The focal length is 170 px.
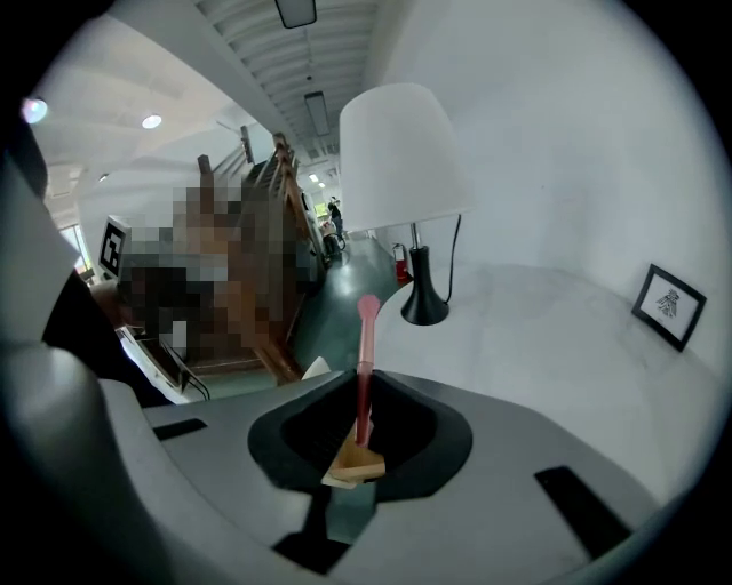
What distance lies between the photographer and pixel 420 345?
27.4 centimetres

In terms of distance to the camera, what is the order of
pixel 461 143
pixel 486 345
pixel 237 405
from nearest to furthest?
pixel 237 405
pixel 486 345
pixel 461 143

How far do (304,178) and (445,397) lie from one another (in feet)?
15.02

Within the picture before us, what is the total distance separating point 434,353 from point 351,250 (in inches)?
146.74

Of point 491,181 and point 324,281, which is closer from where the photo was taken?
point 491,181

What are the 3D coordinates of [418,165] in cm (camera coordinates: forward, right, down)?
(15.2, 5.4, -12.5)

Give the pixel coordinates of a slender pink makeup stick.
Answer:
[367, 343]

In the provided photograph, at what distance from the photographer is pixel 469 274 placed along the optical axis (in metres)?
0.43

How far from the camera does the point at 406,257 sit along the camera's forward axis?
1949mm

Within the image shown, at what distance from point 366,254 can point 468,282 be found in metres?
3.18

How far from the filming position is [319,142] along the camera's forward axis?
2828mm

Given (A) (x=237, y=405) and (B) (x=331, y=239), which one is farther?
(B) (x=331, y=239)

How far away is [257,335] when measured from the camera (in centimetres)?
90.2

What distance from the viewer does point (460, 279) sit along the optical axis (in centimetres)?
42.2

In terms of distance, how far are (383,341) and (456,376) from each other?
0.451ft

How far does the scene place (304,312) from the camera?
2080mm

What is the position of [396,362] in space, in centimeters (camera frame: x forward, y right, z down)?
(25.7, 4.8, 12.1)

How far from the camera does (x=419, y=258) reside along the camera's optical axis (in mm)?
290
